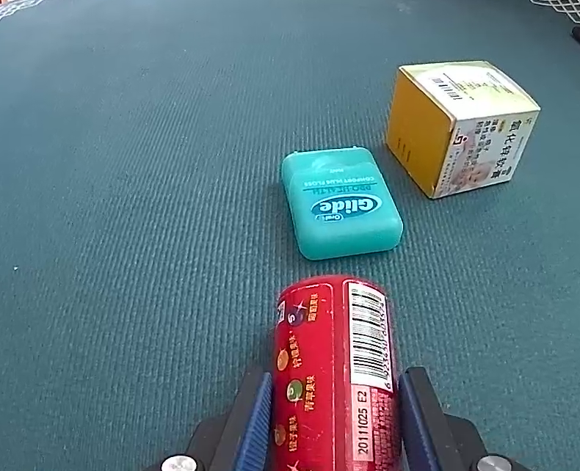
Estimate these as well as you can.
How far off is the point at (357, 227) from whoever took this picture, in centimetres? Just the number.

16.0

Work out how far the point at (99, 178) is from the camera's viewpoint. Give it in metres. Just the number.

0.201

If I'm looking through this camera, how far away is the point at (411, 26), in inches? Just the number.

12.8

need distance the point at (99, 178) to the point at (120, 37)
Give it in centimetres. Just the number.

17.0

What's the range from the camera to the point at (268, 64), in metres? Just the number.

0.270

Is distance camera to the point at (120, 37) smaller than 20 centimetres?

No.

